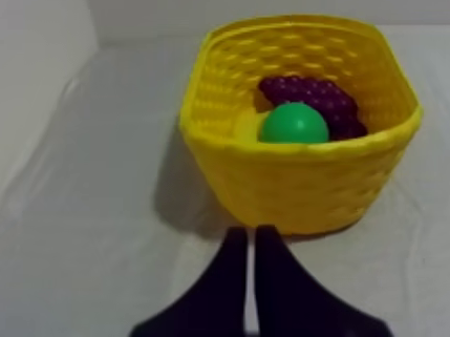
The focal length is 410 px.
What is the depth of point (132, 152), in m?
0.456
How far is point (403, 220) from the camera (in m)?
0.329
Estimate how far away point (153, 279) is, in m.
0.320
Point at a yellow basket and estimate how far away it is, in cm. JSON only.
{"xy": [298, 187], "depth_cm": 28.1}
